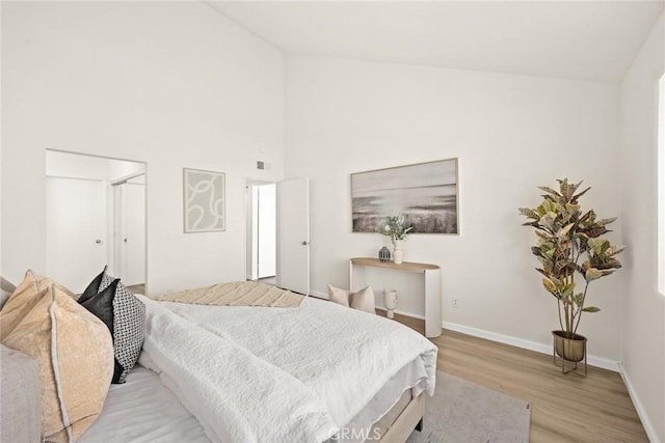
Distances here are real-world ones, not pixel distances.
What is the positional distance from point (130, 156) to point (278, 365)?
331 centimetres

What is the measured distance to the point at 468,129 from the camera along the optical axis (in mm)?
3109

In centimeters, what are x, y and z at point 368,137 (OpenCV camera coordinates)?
(50, -118, 395)

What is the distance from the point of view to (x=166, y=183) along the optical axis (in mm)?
3607

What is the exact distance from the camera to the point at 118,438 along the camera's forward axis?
84cm

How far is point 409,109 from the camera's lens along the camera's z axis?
11.6ft

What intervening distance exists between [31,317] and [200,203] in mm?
3249

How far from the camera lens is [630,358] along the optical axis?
2.10 m

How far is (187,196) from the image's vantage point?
12.4ft

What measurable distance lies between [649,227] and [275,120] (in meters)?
4.63

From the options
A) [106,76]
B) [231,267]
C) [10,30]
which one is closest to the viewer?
[10,30]

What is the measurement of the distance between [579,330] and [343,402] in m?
2.65

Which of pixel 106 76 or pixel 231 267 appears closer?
pixel 106 76

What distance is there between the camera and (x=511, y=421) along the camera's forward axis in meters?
1.75

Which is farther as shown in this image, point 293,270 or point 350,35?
point 293,270

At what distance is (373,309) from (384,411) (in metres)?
1.49

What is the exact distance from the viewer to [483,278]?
302 centimetres

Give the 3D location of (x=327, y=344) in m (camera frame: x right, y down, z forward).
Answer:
(-0.02, 0.59, 1.34)

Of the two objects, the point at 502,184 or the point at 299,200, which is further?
the point at 299,200

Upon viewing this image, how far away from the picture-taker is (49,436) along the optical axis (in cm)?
78

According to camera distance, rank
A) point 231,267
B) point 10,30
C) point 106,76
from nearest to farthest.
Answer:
point 10,30 → point 106,76 → point 231,267

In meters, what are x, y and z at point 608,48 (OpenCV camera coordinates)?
(1.88, -1.18, 1.91)

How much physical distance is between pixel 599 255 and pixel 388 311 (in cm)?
212
